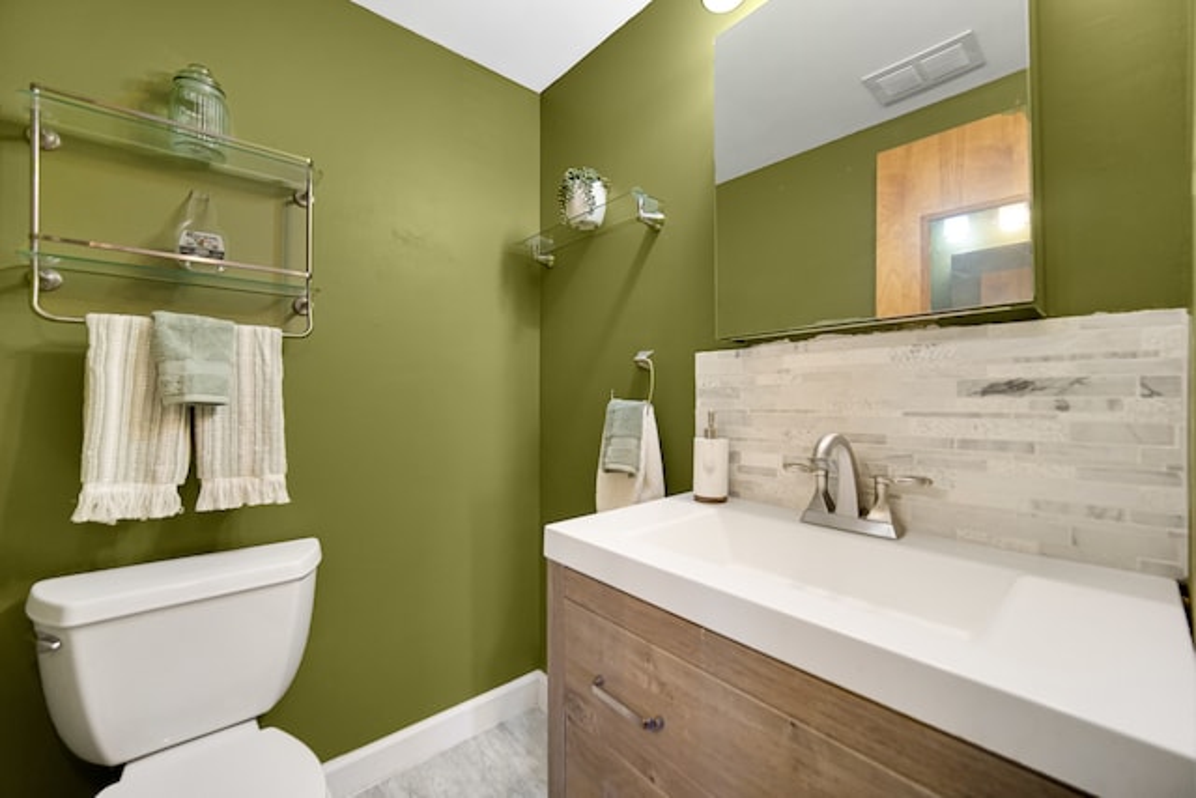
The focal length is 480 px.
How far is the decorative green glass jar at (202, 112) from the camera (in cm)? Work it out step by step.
Edges: (198, 64), (198, 158)
Real span ≈ 21.8 cm
Span in pixels = 158 - 64 = 94 px
Distance = focal length × real span / span in pixels = 480 × 21.8 / 94 = 111.3 cm
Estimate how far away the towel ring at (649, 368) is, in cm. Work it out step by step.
Edges: (643, 349), (647, 402)
Real span ≈ 15.5 cm
Span in pixels = √((647 - 643)² + (402 - 349)²) = 53 px
Distance = focal length × real span / span in pixels = 480 × 15.5 / 53 = 140.4 cm
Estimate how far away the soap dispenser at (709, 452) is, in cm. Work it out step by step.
Edges: (711, 411), (711, 503)
Real span ≈ 21.8 cm
Span in pixels = 503 - 411 = 92 px
Distance = focal length × real span / span in pixels = 480 × 21.8 / 92 = 113.7 cm
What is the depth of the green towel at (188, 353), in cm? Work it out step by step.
Edges: (193, 314), (193, 406)
Real span ≈ 19.4 cm
Span in pixels = 406 - 314 = 92 px
Distance = focal length × real span / span in pixels = 480 × 19.4 / 92 = 101.2 cm
